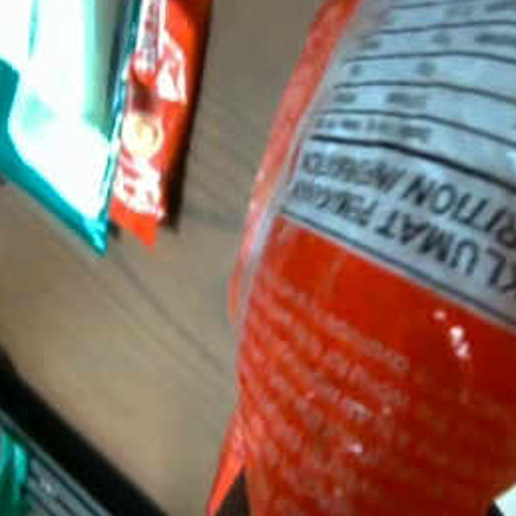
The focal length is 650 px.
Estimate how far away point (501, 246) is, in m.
0.06
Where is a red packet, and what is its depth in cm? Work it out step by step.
Position in the image: (172, 76)
Edges: (129, 62), (199, 71)
Apparent size = sqrt((199 - 129)^2 + (71 - 62)^2) = 71 px
Physical size: about 2.6 cm
Depth = focal length * physical size / apparent size = 650 * 2.6 / 71 = 23.8 cm
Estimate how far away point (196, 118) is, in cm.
25.4
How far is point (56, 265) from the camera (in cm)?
34.5
